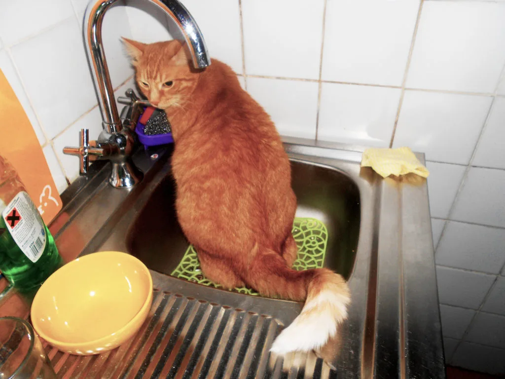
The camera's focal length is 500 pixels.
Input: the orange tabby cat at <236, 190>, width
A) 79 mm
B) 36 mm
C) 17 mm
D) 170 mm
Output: D)
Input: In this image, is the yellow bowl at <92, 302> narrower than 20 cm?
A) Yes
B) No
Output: A)
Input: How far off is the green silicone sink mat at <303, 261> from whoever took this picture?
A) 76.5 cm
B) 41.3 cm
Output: A)
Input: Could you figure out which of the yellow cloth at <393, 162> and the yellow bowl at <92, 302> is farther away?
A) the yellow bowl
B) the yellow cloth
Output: B)
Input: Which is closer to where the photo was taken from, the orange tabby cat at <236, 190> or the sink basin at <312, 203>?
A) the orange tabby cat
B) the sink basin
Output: A)
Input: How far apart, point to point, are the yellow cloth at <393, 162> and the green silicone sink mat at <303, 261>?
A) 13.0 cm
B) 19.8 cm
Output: B)
